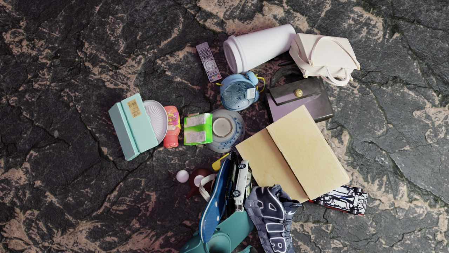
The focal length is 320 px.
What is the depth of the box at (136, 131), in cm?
103.8
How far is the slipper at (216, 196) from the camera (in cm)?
92.0
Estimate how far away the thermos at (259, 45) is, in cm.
105.4
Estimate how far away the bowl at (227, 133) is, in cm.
103.7
